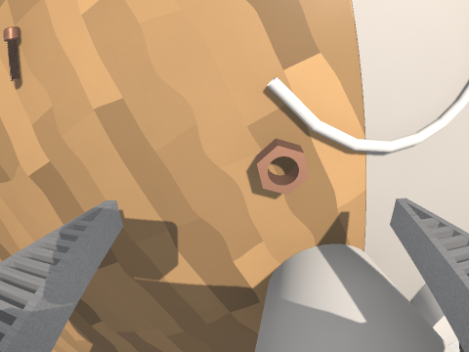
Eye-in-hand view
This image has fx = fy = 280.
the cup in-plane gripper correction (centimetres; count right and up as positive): +3, -3
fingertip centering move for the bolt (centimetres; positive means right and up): -12, +7
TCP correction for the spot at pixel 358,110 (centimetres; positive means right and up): +4, +3
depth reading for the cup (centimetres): 8
